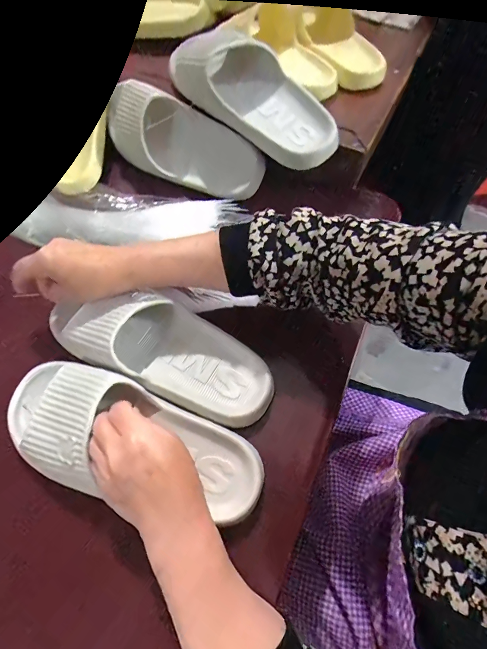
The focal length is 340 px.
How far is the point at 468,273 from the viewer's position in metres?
0.228

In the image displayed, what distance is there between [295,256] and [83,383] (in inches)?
9.21

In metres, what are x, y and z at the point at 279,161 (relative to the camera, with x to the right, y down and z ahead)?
(0.048, -0.217, 0.455)

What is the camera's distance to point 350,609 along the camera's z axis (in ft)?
1.481

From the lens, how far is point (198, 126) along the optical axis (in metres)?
0.489

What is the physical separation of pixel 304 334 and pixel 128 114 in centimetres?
44.1

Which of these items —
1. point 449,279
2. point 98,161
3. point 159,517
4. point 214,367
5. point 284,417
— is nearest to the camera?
point 449,279

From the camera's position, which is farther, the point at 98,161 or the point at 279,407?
the point at 279,407

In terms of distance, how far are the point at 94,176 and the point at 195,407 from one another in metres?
0.391

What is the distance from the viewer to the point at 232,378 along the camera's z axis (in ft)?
1.242

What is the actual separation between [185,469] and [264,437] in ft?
1.087

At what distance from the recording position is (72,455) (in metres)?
0.303

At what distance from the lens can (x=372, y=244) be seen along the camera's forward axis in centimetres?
28.2

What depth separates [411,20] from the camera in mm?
581

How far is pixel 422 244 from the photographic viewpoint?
0.854 feet

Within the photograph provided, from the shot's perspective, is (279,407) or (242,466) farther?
(279,407)

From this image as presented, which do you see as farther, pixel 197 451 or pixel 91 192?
pixel 91 192

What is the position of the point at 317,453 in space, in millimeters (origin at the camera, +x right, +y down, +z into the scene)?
(125, 219, 580)

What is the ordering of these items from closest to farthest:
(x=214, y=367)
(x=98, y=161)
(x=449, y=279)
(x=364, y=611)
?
(x=449, y=279) < (x=214, y=367) < (x=364, y=611) < (x=98, y=161)

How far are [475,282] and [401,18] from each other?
0.661 metres

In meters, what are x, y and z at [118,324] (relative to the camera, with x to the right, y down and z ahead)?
(-0.126, 0.000, 0.345)

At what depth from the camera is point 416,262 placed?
257 mm

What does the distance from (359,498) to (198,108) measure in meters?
0.633
